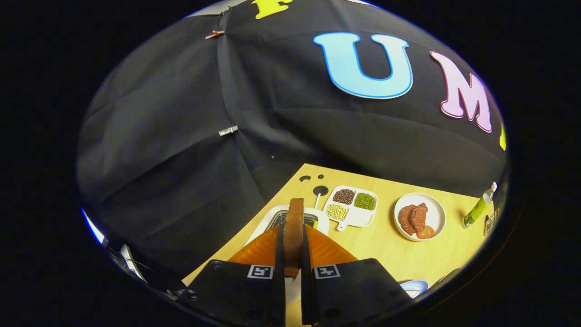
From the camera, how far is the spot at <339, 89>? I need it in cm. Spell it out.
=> Forty-two centimetres.
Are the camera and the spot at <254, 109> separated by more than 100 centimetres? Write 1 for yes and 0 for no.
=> 0
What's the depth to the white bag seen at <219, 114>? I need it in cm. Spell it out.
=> No white bag in view.
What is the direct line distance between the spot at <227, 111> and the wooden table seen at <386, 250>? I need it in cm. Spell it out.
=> Ninety centimetres.
